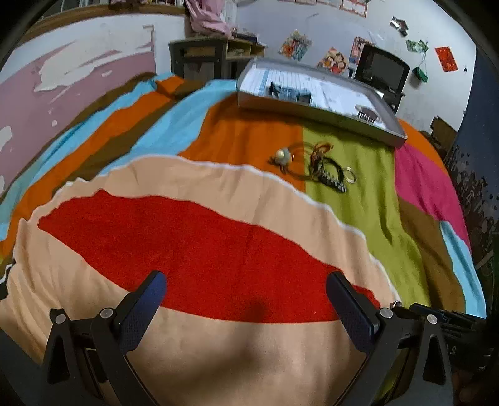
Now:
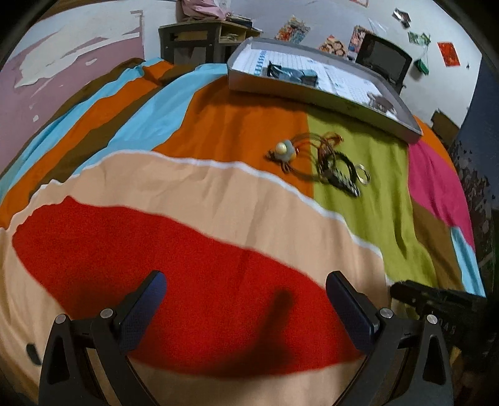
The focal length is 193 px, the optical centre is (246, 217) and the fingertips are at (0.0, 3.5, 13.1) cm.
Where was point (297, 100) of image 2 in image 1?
[294, 115]
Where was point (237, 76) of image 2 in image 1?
[245, 95]
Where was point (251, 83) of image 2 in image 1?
[256, 102]
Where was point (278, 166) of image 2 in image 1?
[278, 168]
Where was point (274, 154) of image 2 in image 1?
[275, 159]
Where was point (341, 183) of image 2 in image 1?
[329, 181]
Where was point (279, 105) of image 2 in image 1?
[280, 119]
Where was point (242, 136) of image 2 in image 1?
[250, 145]
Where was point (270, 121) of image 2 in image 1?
[272, 132]
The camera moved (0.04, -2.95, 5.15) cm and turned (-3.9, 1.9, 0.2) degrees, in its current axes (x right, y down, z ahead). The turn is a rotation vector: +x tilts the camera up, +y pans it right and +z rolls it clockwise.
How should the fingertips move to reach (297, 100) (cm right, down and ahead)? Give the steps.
Same point in image 1: (294, 115)
Lens distortion: too large to triangulate
Depth by eye: about 23.7 cm
Right of the camera: about 7.4 cm
Down from the camera: about -17.2 cm
Offset = (right, down, depth) - fingertips = (7.4, -17.2, 23.7) - (0.0, 3.5, 13.1) = (7.4, -20.7, 10.6) cm
Between the fingers? no
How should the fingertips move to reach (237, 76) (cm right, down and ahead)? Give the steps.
Same point in image 1: (245, 95)
Lens distortion: too large to triangulate
Depth by eye: about 21.1 cm
Right of the camera: about -1.2 cm
Down from the camera: about -19.4 cm
Offset = (right, down, depth) - fingertips = (-1.2, -19.4, 21.1) - (0.0, 3.5, 13.1) = (-1.2, -22.9, 8.0) cm
Between the fingers? no
